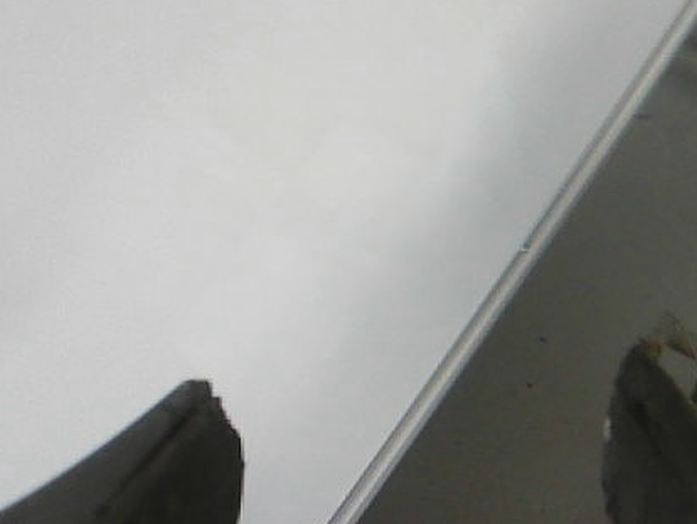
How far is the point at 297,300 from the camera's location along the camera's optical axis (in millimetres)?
422

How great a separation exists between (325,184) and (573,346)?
2.755ft

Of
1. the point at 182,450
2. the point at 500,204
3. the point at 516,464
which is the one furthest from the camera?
the point at 516,464

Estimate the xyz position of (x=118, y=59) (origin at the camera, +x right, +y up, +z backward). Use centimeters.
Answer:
(-9.2, 8.2, -34.4)

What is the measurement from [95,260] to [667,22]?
383 mm

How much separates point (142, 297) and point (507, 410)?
0.866 m

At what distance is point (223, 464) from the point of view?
0.116 metres

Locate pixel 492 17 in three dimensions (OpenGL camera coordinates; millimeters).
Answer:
(78, 132, -441)

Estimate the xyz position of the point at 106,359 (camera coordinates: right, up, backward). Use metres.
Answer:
(-0.105, -0.043, -0.375)

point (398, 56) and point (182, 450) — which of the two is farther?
point (398, 56)

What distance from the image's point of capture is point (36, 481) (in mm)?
372

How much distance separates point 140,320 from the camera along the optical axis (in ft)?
1.244

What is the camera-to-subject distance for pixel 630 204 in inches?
47.86

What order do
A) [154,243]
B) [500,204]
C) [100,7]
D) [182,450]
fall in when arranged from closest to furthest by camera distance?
[182,450] → [100,7] → [154,243] → [500,204]

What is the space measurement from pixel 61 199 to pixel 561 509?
3.032 ft

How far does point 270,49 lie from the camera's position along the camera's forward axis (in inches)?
14.89

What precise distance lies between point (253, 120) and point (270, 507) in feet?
0.676

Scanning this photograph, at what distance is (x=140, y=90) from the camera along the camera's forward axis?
35.3cm

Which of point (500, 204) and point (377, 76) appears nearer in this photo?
point (377, 76)

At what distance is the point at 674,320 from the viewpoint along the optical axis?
114.7 centimetres

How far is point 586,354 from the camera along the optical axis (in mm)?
1159

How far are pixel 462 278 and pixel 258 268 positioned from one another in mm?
133

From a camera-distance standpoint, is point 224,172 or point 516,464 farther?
point 516,464
